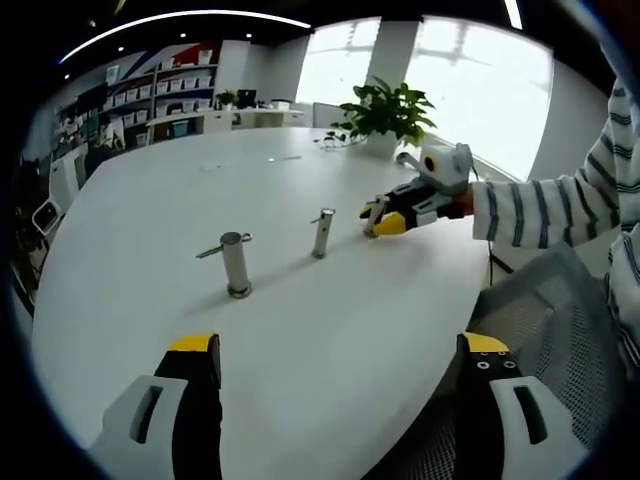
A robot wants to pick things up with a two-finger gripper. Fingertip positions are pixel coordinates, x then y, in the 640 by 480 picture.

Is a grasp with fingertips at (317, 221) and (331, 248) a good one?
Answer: Yes

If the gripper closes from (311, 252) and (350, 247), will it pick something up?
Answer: No

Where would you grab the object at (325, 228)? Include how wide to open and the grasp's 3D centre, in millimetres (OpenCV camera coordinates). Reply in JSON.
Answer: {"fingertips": [[310, 239], [336, 228]], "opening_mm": 43, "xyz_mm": [-11, -12, 246]}

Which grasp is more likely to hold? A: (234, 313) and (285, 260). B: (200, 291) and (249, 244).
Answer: B

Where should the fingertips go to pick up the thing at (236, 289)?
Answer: [[193, 264], [268, 268]]

